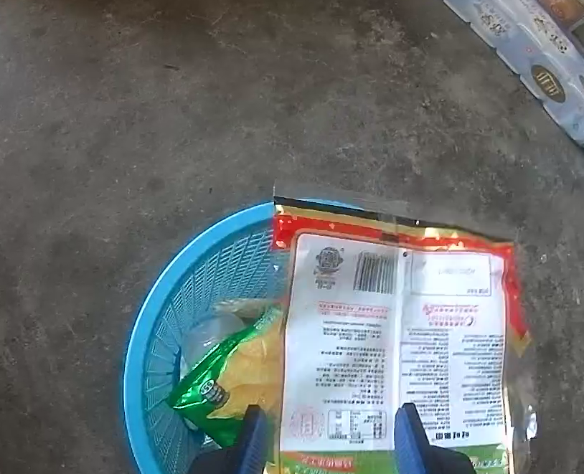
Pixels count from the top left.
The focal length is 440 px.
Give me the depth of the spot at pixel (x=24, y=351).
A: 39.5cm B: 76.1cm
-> A
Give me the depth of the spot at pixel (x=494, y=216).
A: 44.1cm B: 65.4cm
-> B
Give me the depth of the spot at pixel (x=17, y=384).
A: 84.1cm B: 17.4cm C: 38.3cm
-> C
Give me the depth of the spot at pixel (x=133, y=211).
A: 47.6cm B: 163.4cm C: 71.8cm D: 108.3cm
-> A
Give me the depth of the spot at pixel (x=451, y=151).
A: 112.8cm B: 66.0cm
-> B
